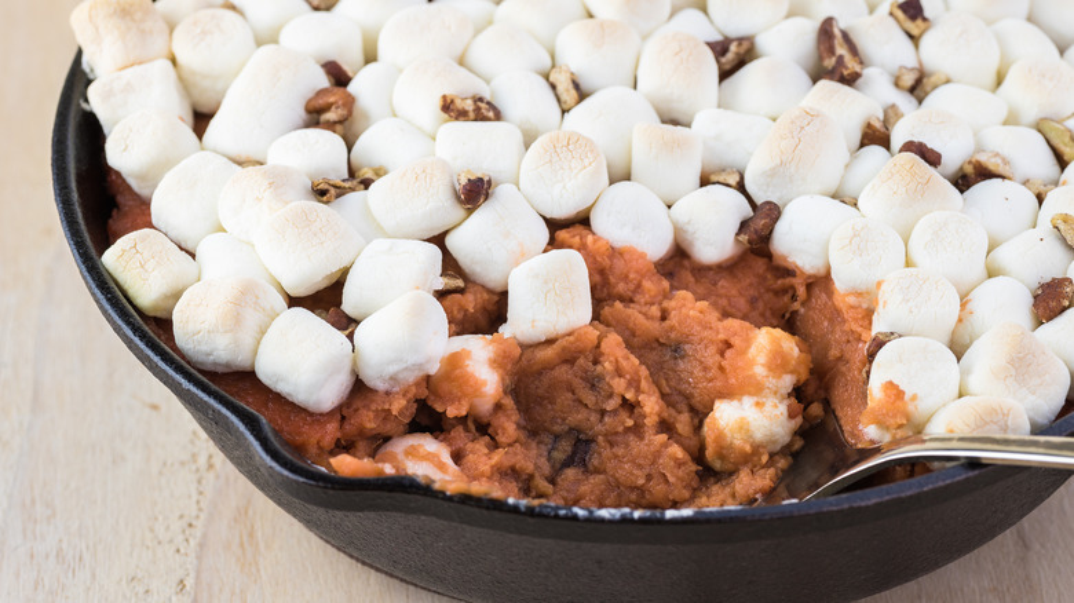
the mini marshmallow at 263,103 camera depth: 0.256 metres
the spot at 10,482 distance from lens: 0.272 metres
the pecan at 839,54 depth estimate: 0.265 metres
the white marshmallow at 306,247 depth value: 0.238 metres
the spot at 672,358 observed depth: 0.245 metres
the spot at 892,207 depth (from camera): 0.246 metres
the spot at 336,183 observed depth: 0.248 metres
